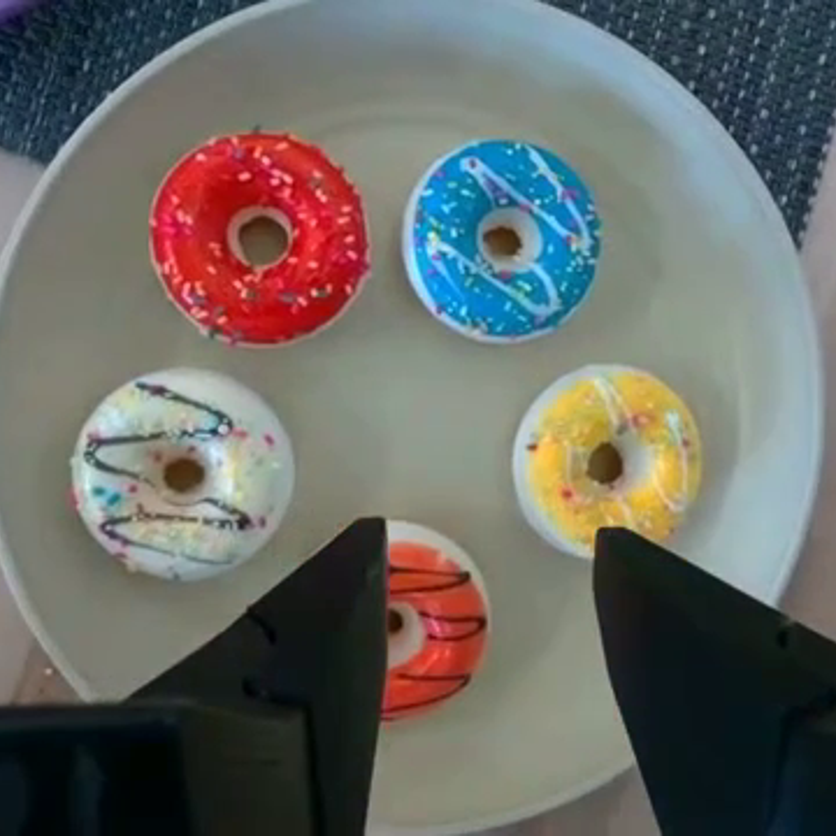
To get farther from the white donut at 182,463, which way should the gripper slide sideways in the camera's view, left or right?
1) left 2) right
2
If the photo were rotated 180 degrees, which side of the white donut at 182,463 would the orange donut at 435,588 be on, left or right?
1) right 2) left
2
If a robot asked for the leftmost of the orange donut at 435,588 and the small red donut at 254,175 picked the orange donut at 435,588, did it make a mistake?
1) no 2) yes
2
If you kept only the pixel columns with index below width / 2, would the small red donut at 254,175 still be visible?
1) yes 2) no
1
